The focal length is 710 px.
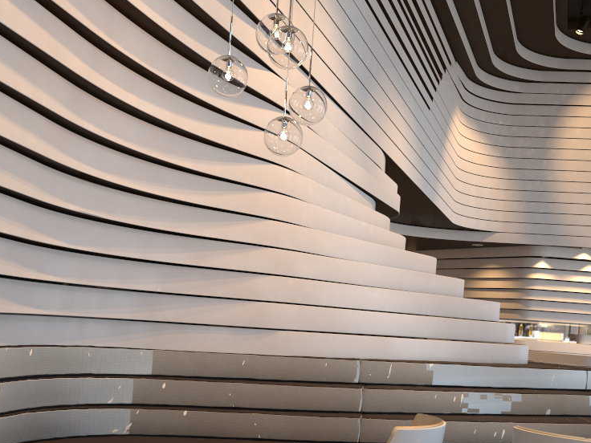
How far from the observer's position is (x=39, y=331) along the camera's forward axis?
389cm

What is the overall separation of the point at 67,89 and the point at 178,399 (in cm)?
199

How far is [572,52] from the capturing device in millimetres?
11956

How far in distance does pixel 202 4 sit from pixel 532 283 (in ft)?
32.6

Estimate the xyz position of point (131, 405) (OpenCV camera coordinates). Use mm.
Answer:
(-1014, 1128, 4245)

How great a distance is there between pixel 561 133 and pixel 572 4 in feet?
6.84

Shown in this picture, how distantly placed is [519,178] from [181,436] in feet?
30.5

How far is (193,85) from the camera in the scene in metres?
4.04

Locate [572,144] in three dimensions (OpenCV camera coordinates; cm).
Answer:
(460, -126, 1213)

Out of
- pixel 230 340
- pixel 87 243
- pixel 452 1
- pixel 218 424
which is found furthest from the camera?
pixel 452 1

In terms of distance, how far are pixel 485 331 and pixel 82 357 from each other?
3.38m

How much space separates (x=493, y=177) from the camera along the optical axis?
12204mm

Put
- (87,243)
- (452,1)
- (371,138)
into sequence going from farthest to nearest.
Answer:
(452,1)
(371,138)
(87,243)

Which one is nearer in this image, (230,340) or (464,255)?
(230,340)

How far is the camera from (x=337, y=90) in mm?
5758

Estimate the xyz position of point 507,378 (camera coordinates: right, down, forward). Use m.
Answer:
(1.64, 1.20, 5.36)

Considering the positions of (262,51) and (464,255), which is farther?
(464,255)

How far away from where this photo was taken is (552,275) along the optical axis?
40.3ft

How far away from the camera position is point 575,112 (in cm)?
1220

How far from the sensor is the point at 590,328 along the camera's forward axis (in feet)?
42.7

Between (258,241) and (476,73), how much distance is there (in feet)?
26.6

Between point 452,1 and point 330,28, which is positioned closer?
point 330,28

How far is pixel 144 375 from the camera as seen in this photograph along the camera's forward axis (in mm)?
4325
